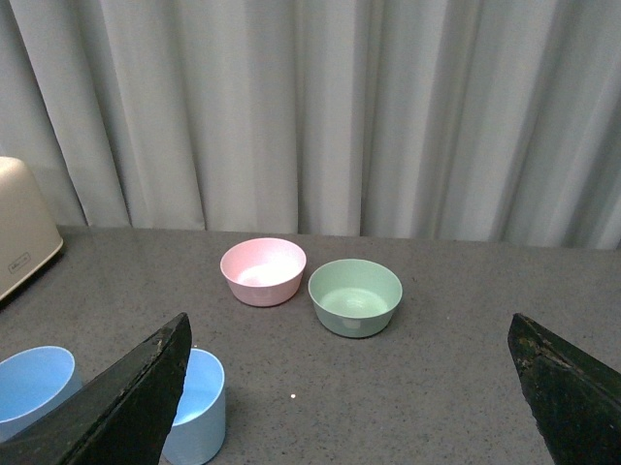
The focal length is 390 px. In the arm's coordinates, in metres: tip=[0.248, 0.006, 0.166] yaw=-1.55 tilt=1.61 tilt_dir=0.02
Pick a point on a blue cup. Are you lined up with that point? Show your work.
Blue cup: pixel (40, 377)
Spot straight below the gripper: below the picture
Offset right in the picture: about -0.267 m
Offset up in the picture: about 0.177 m
Picture right, in the arm's axes = (cos(yaw), sin(yaw)) = (cos(-1.55), sin(-1.55)) = (0.021, -1.000)
Picture up, in the arm's axes = (-sin(yaw), cos(yaw)) = (1.000, 0.021)
Move = offset right * picture right + offset up * picture up = -0.267 * (0.021, -1.000) + 0.177 * (1.000, 0.021) = (0.171, 0.271) m
New position = tip + move = (0.248, 0.006) + (0.171, 0.271) = (0.419, 0.277) m
Length of the move = sqrt(0.171^2 + 0.271^2) = 0.320 m
Lined up (within 0.02 m)? 0.320 >= 0.02, so no
